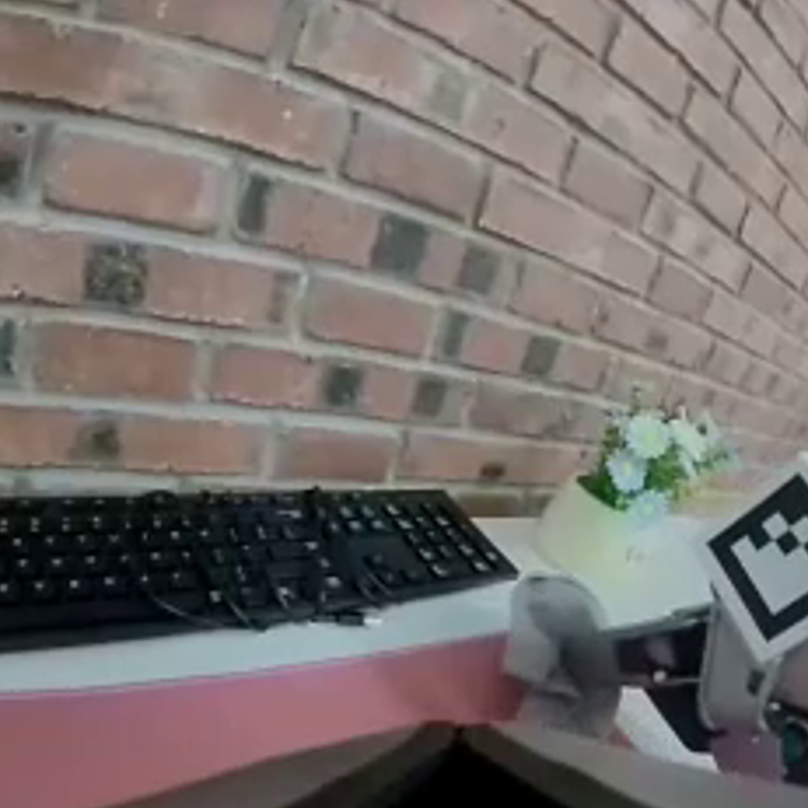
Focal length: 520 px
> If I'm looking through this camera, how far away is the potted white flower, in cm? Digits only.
41.2
